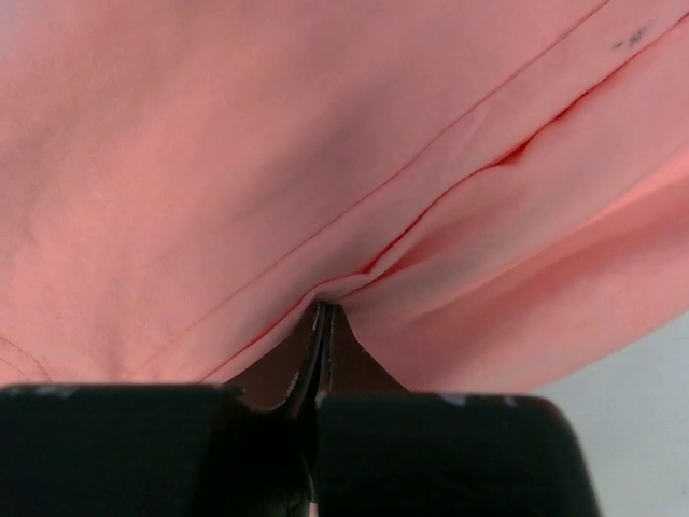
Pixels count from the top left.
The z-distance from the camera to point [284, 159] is 12.4 centimetres.
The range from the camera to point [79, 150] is 12.2 centimetres.
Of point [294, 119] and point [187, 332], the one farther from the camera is point [187, 332].
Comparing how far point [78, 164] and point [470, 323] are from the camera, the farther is point [470, 323].
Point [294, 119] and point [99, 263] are 7.9 centimetres apart.
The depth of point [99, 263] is 13.7 centimetres.
